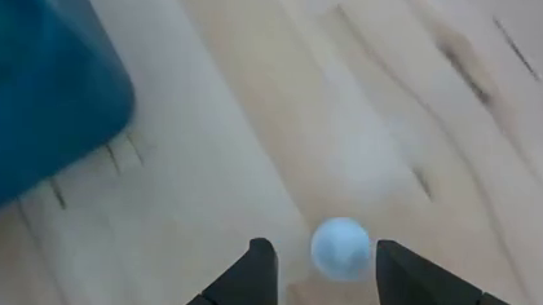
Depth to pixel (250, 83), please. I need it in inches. Roughly 6.7 in
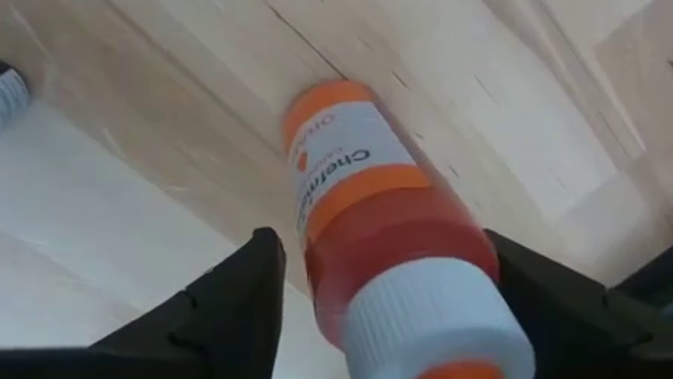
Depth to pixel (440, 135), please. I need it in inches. Roughly 6.3 in
